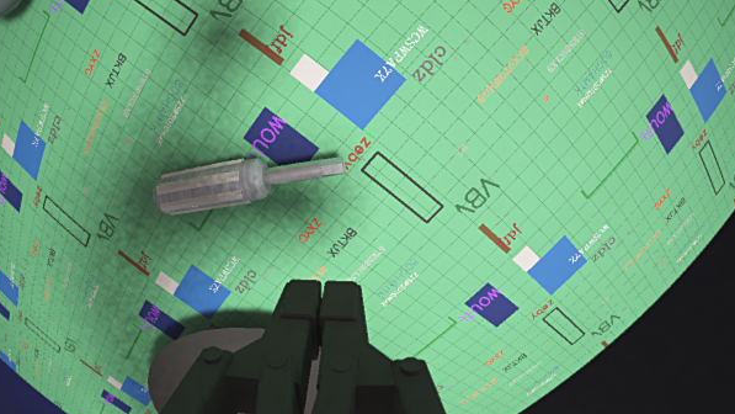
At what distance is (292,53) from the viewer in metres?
0.154

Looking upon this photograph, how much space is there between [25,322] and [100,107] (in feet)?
0.785

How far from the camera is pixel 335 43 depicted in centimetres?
15.3

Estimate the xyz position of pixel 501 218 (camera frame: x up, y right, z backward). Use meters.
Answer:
(-0.006, 0.070, -0.187)

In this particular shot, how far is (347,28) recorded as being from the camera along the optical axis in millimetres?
150

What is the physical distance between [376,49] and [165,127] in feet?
0.358

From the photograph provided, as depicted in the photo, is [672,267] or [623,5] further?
[672,267]

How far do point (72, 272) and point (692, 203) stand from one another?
1.396 ft

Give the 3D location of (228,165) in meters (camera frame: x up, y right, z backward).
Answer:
(0.019, -0.063, -0.162)

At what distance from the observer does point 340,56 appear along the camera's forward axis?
0.509 ft

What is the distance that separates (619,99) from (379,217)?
0.468 ft

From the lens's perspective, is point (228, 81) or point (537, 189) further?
point (537, 189)

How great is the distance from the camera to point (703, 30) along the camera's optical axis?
0.140 meters

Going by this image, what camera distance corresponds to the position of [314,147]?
17.2 centimetres

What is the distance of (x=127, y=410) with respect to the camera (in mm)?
266

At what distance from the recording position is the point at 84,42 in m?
0.145

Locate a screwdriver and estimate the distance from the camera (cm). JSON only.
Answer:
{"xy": [233, 182], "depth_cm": 15.8}

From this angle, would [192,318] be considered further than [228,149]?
Yes
